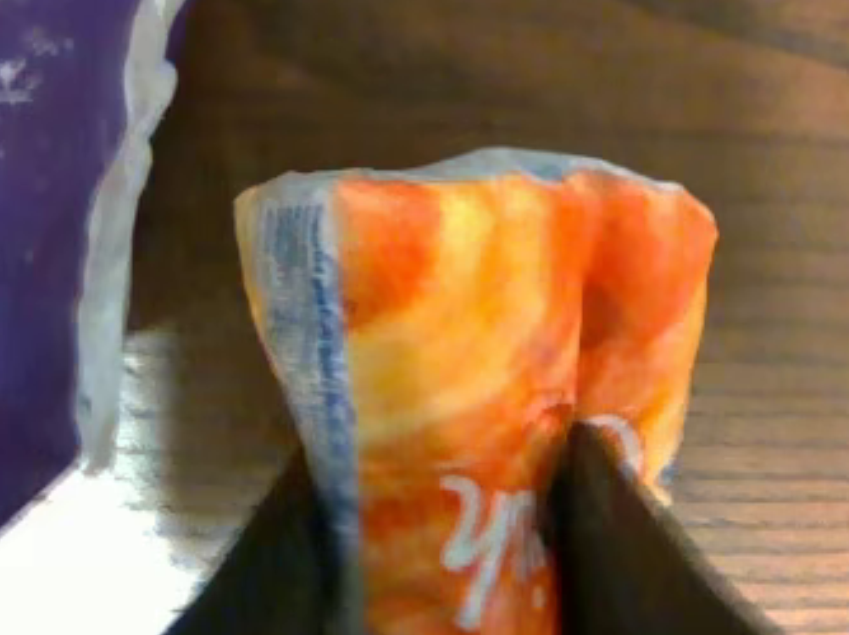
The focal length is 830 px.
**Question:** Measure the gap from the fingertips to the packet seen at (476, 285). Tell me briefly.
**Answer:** Measured at the fingertips, my distance to the packet seen at (476, 285) is 1.4 inches.

